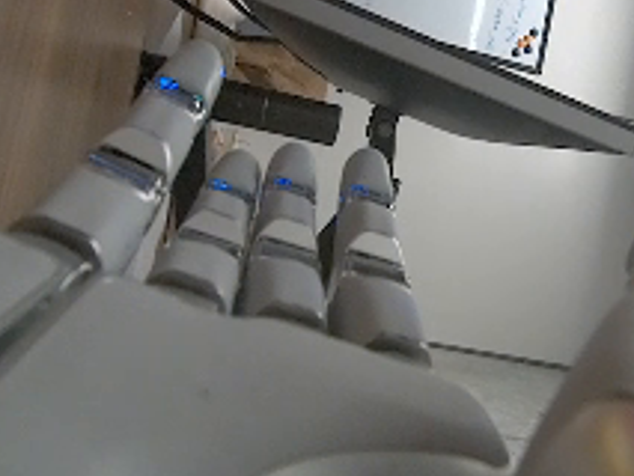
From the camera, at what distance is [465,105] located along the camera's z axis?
56.2cm

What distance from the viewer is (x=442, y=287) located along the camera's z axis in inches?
92.88

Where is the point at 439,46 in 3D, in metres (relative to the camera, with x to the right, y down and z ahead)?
(0.104, -0.150, 0.531)

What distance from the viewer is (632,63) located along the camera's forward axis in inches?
89.06

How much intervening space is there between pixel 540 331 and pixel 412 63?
2035mm

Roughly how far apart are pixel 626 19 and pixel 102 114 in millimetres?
2319

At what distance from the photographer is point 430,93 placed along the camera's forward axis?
1.847 feet

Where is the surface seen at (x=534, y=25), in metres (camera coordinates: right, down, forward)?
(0.707, -0.636, 1.993)

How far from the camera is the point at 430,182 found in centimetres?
231.1

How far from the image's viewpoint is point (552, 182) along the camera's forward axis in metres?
2.303

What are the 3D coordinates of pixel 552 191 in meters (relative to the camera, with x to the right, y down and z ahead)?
(0.870, -0.157, 2.307)

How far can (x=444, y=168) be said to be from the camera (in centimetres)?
230.4

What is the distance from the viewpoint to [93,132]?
427 mm

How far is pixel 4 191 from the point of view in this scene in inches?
12.48
